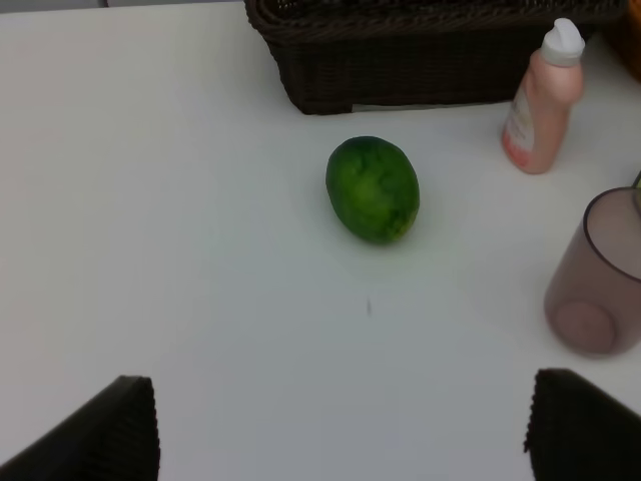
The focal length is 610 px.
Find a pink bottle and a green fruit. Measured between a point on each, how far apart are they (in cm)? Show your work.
Pink bottle: pixel (551, 87), depth ≈ 42.6 cm
Green fruit: pixel (371, 177), depth ≈ 42.3 cm
Offset across the image ≈ 14.0 cm
Depth offset = 42.6 - 42.3 = 0.3 cm
Total distance = √(offset across the image² + depth offset²) = √(14.0² + 0.3²) = 14.0 cm
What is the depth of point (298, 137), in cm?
52.3
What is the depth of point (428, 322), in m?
0.414
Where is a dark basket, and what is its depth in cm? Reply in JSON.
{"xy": [346, 54], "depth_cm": 47.4}
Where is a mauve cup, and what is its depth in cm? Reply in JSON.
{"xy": [593, 296], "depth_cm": 35.1}
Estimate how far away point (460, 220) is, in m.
0.467
